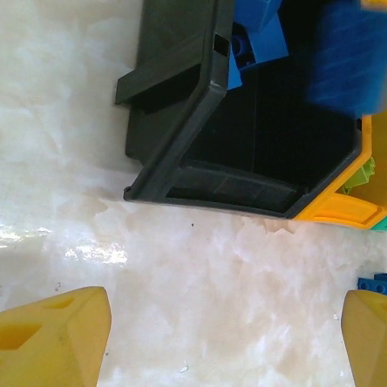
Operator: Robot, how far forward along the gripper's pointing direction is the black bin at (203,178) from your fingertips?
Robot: Approximately 8.0 cm.
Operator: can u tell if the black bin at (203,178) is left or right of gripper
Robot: My answer: left.
